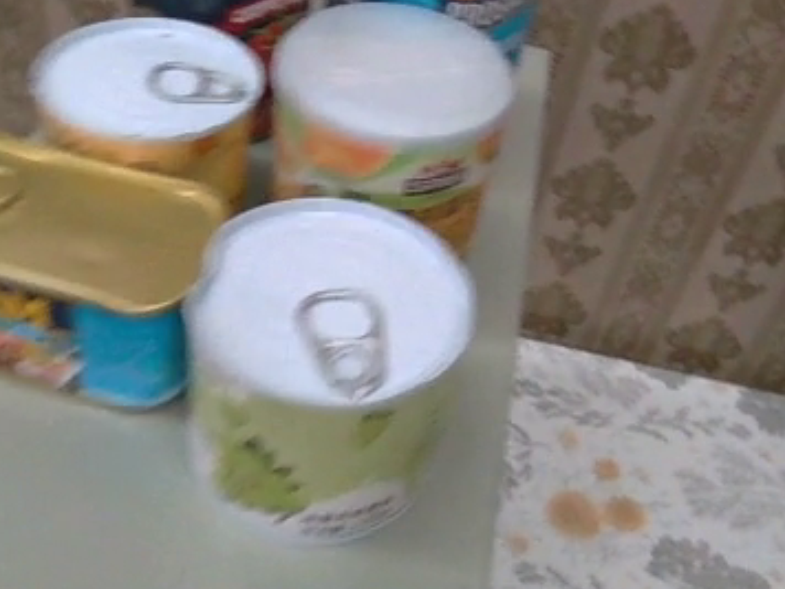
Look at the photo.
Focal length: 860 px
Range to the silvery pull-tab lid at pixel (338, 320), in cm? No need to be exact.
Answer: 22cm
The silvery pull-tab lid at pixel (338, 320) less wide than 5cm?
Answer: Yes
